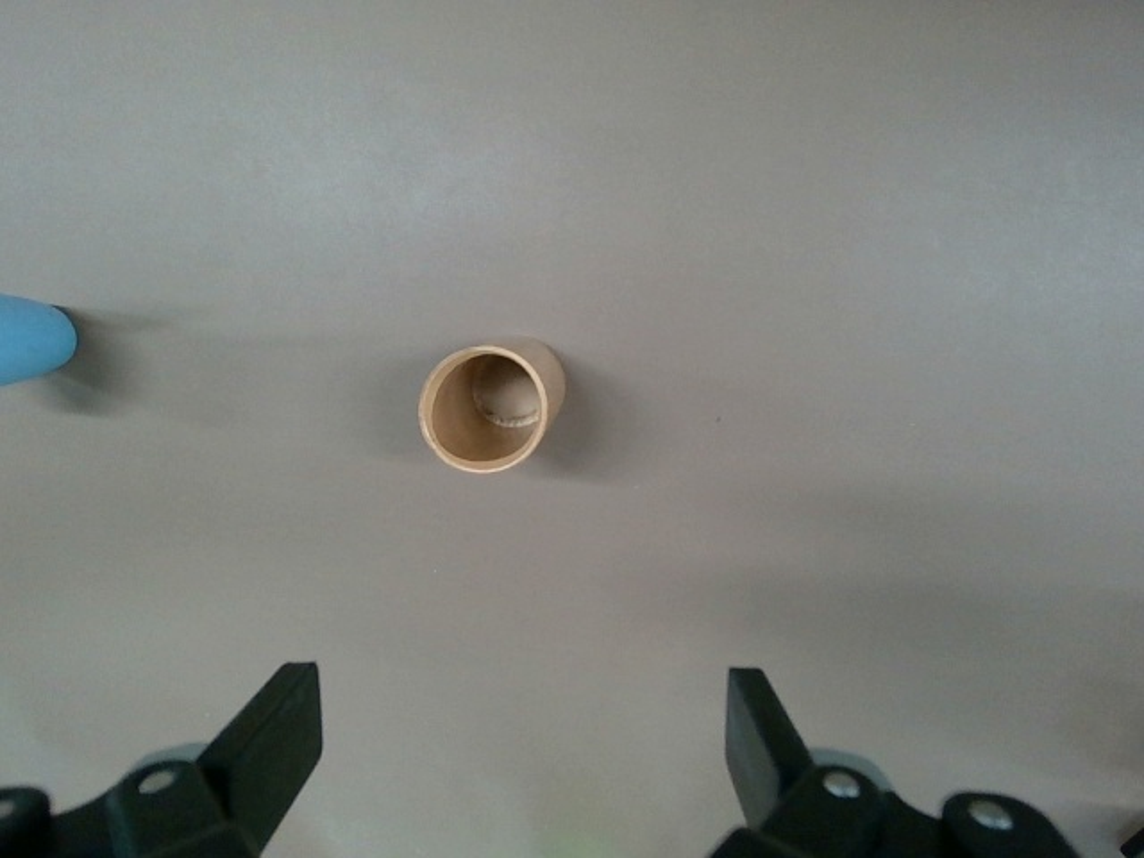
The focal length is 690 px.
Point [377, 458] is 0 millimeters above the tabletop.
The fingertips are 398 millimeters off the tabletop.
